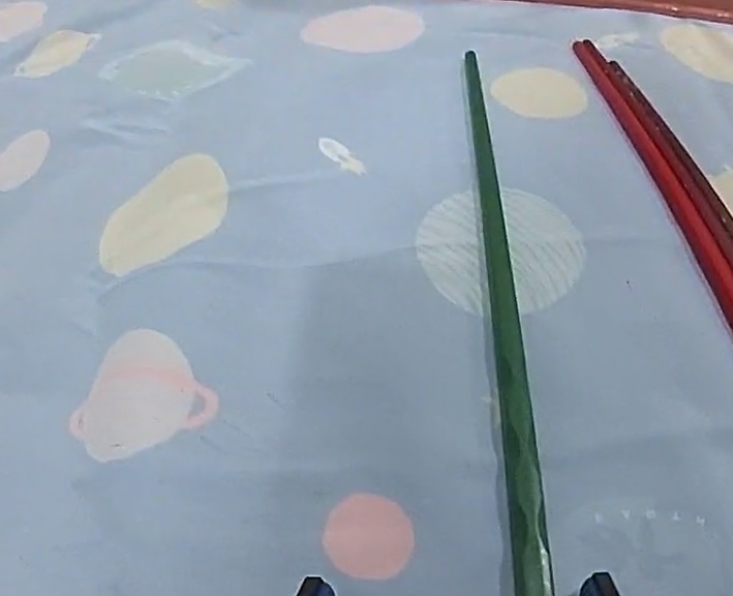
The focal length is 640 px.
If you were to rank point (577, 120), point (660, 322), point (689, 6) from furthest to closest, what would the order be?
point (689, 6), point (577, 120), point (660, 322)

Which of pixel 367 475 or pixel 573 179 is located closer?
pixel 367 475

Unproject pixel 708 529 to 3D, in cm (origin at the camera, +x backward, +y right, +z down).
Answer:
(-12.0, 7.6, 5.0)

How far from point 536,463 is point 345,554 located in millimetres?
47

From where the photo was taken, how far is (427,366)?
0.152 meters

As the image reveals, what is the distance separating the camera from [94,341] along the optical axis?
6.48 inches

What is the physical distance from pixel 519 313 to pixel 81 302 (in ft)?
0.406

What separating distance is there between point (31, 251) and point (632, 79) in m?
0.224

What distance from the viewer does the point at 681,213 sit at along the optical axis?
17.7 cm

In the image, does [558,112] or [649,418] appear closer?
[649,418]

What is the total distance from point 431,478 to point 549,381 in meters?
0.038

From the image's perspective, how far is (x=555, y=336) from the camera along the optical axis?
6.08 inches

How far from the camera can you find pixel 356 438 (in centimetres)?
14.2

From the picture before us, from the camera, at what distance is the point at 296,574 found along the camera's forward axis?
0.123 metres

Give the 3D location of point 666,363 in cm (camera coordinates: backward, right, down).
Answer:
(-14.7, 7.5, 1.5)

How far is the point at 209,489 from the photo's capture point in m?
0.136

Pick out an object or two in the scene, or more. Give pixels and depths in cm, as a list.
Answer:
- green chopstick (508, 370): 14.9 cm
- worktop (40, 329): 17.0 cm

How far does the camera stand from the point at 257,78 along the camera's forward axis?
233 millimetres
